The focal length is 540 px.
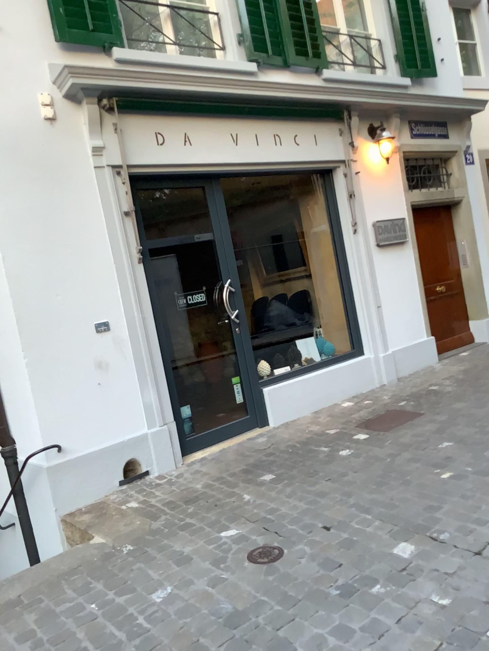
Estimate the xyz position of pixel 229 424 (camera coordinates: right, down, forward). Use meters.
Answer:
(-0.13, 0.97, 4.91)

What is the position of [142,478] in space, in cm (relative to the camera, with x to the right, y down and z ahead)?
(-77, 123, 414)

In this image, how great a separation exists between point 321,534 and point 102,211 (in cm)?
282

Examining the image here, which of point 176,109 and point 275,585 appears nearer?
point 275,585

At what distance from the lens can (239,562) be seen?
269 centimetres

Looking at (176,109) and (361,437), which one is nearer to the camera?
(361,437)

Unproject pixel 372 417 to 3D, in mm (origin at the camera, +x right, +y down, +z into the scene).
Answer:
(1115, 857, 4688)

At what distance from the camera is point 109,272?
419cm

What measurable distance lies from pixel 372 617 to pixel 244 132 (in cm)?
402

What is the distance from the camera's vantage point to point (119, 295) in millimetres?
4227

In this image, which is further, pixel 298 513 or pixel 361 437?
pixel 361 437

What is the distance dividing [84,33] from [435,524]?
412 cm

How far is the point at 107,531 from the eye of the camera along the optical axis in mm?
3352

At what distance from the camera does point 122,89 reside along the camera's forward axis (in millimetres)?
4191

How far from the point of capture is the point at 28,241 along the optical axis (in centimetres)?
383

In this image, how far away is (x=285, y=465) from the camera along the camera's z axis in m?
3.91

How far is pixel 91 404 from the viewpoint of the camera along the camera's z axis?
4047mm

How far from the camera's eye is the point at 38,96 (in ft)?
12.9

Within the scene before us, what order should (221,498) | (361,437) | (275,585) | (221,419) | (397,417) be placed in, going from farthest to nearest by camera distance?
(221,419) → (397,417) → (361,437) → (221,498) → (275,585)

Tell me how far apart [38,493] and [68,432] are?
508 mm

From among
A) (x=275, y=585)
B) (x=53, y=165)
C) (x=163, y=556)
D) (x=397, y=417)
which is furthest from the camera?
(x=397, y=417)

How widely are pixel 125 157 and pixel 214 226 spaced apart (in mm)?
1032

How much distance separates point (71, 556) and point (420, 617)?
1922mm
